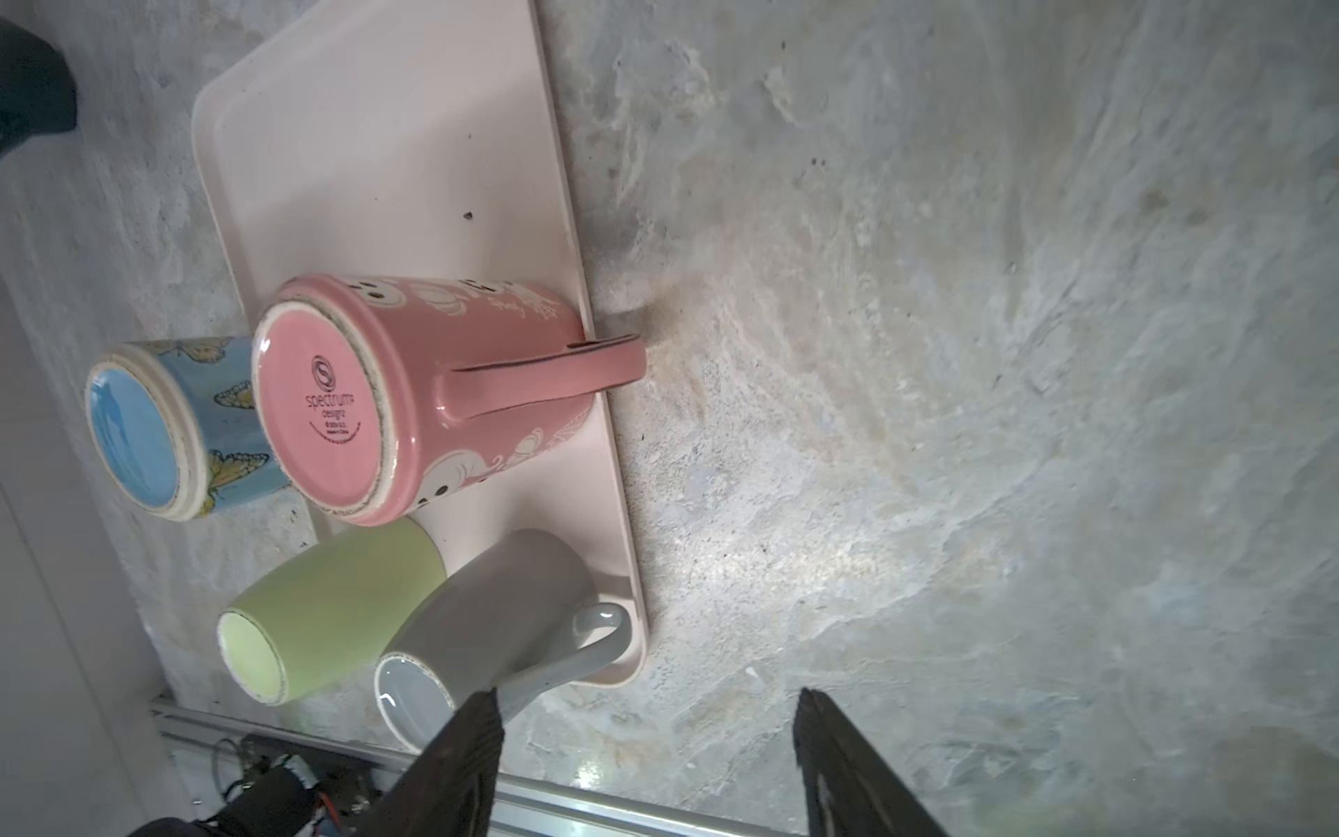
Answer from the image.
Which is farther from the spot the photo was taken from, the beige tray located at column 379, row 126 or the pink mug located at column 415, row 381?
I think the beige tray.
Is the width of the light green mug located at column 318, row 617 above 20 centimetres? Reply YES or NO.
NO
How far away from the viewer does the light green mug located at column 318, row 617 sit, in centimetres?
It's about 27 centimetres away.
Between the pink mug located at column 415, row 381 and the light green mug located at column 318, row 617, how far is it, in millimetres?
About 192 millimetres.
